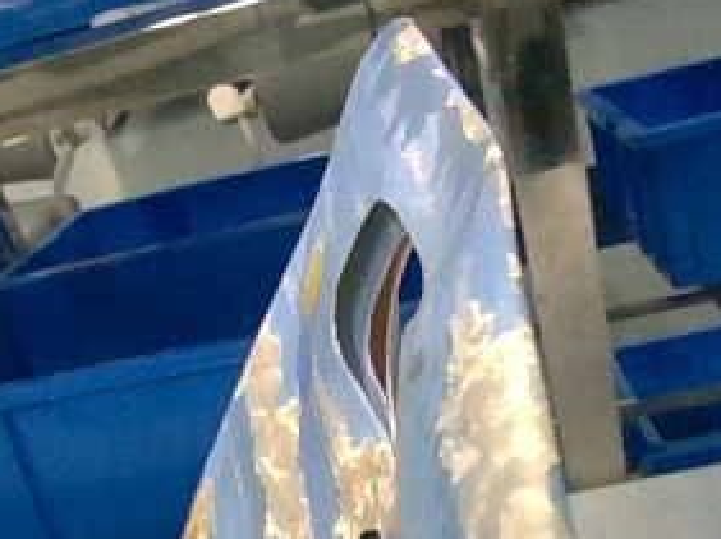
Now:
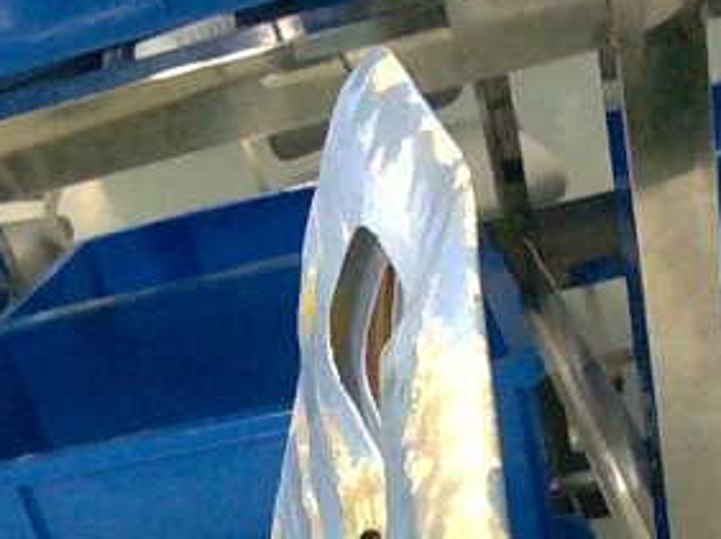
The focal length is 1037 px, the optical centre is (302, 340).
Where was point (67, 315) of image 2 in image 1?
[61, 272]
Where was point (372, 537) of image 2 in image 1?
on the gripper
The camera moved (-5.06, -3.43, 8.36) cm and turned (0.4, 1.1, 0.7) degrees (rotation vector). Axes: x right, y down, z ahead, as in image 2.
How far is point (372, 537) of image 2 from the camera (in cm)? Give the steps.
Match in image 1: it moves with the camera, so can't triangulate
Estimated depth ~ 9.0 cm
